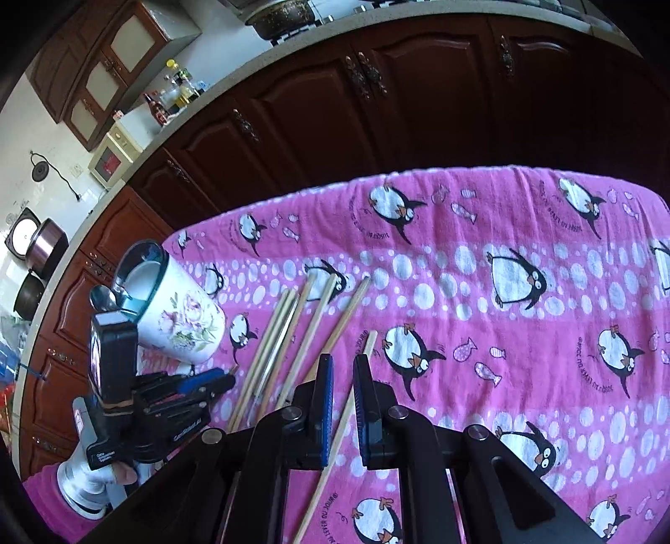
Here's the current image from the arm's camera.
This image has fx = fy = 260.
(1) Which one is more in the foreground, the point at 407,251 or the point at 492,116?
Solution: point at 407,251
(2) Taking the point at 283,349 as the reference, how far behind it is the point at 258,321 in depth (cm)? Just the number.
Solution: 3.8
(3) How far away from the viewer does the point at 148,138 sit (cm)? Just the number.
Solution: 93.5
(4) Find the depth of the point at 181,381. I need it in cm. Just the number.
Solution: 22.3
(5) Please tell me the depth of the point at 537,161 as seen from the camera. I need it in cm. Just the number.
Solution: 59.4
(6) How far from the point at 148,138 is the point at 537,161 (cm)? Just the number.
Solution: 182.4
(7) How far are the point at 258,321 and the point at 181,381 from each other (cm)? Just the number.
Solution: 11.1
